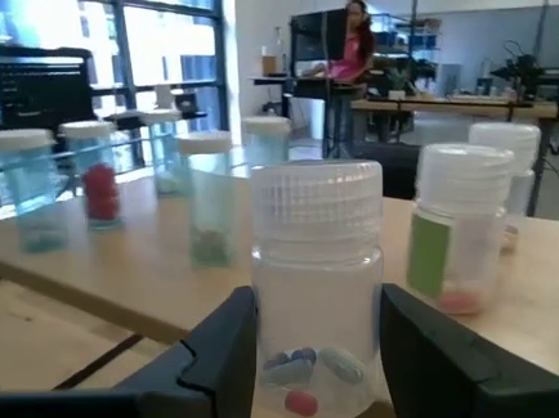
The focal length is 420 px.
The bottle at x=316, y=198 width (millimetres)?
Approx. 30 mm.
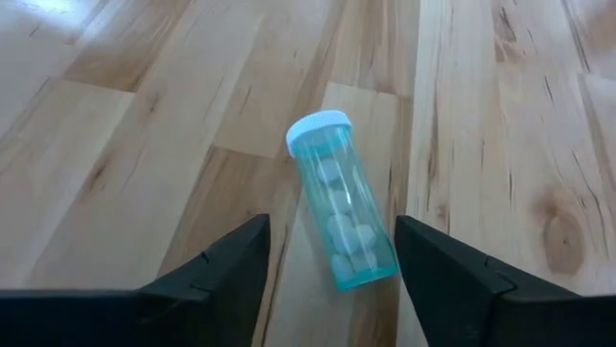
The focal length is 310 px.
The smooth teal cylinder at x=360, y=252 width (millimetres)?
Approx. 24 mm.
